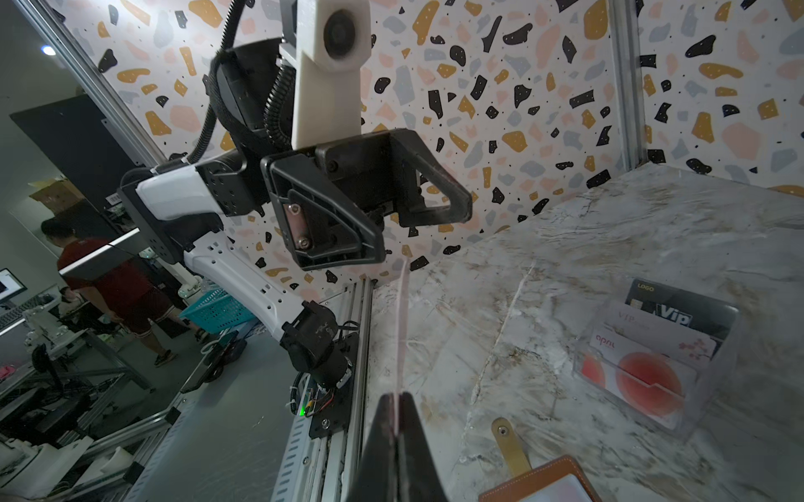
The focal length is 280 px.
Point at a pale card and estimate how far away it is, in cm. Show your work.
Position in the image: (660, 337)
Endpoints: (651, 349), (664, 319)
Size in the image = √((664 − 651)² + (349 − 319)²) = 33 px
Actual size ≈ 3.2 cm
Distance from the camera = focal length × actual size / size in the image = 280 × 3.2 / 33 = 27.2 cm
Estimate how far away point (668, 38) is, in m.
0.515
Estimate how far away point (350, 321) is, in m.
0.619
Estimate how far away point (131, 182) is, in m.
0.389
